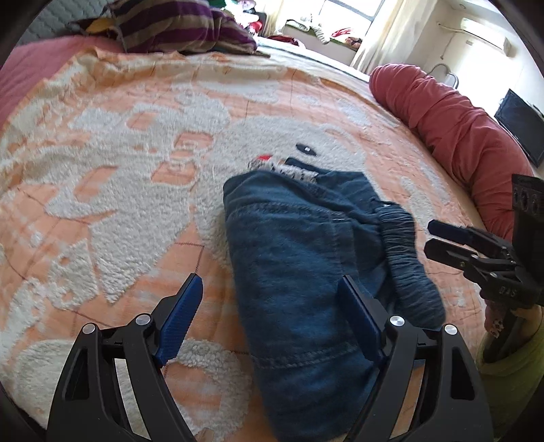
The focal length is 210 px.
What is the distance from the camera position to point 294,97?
0.401 metres

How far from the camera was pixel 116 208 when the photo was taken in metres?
0.153

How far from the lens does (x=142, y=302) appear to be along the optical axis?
0.118 meters

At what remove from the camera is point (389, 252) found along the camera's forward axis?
0.437 ft

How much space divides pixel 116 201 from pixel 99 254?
0.185ft

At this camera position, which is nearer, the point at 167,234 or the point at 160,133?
the point at 167,234

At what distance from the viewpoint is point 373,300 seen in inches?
3.41

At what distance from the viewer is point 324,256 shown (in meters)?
0.129

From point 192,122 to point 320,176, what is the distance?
19.5 cm

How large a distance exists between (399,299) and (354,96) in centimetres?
69.5

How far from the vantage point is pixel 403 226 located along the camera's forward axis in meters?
0.141

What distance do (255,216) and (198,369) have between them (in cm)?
10.8

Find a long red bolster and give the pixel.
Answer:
[452, 122]

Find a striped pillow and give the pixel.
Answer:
(184, 27)

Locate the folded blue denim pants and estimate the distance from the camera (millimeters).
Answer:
(299, 265), 121 millimeters

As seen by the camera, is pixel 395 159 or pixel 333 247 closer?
pixel 333 247

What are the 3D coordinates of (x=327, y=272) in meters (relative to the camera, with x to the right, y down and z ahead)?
(0.035, 0.030, 0.123)

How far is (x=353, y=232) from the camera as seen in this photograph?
0.142 meters

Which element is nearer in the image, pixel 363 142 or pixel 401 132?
pixel 363 142

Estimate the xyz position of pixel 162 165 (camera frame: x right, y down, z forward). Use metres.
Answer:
(-0.117, -0.063, 0.198)
